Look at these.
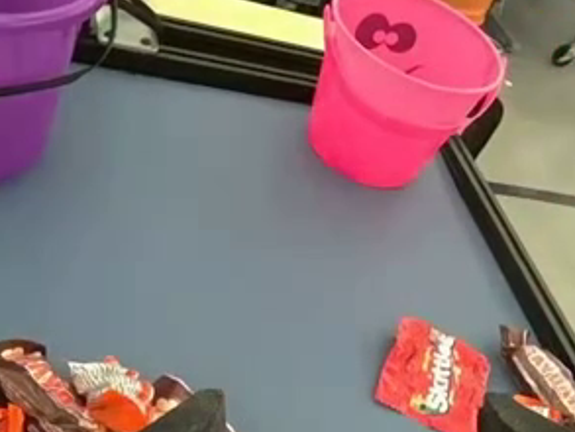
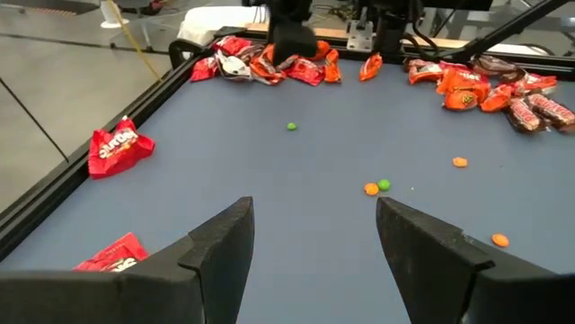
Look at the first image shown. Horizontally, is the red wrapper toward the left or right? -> right
